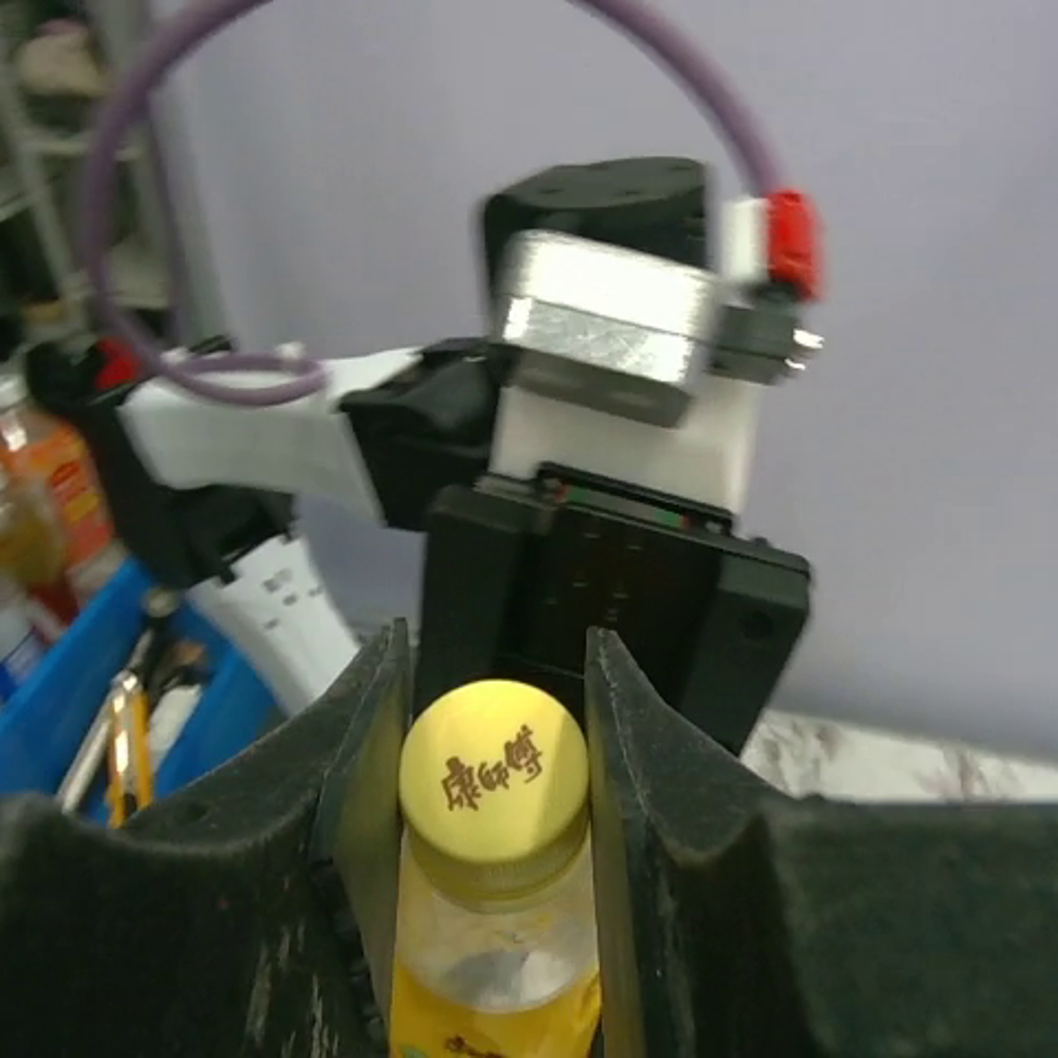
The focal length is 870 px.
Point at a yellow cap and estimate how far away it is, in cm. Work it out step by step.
Pixel: (497, 754)
Edge pixels: (493, 682), (493, 898)
Span in pixels = 898 - 682 = 216 px
Physical span ≈ 2.8 cm
Depth = focal length × physical span / span in pixels = 870 × 2.8 / 216 = 11.3 cm
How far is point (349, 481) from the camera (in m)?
0.363
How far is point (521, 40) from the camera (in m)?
0.539
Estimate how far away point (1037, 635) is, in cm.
73.4
